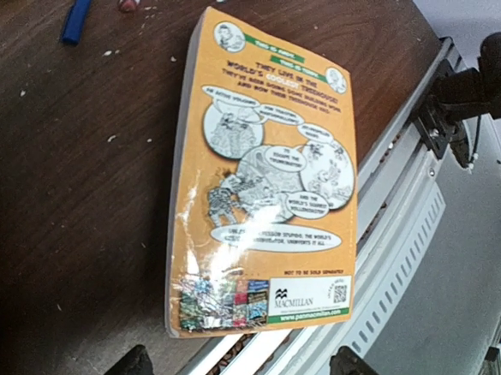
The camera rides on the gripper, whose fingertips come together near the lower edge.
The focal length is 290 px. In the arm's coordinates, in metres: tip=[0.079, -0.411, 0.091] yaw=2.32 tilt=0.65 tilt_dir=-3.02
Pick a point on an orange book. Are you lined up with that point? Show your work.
Orange book: at (265, 188)
Where the gripper would land, going straight down: (198, 323)
Error right in the image ≈ 0.040 m
Error up in the image ≈ 0.074 m
Image right, in the arm's axes = (cos(yaw), sin(yaw)) = (cos(2.32), sin(2.32)) = (-0.681, 0.732)
Image up, in the arm's axes = (-sin(yaw), cos(yaw)) = (-0.732, -0.681)
Move = error right · image right + error up · image up = 0.040 · (-0.681, 0.732) + 0.074 · (-0.732, -0.681) = (-0.081, -0.021) m
Goal = tip + move = (0.079, -0.411) + (-0.081, -0.021) = (-0.002, -0.432) m
Distance to move = √((-0.081)² + (-0.021)²) = 0.084 m
Lined up (within 0.02 m)? 0.084 ≥ 0.02, so no
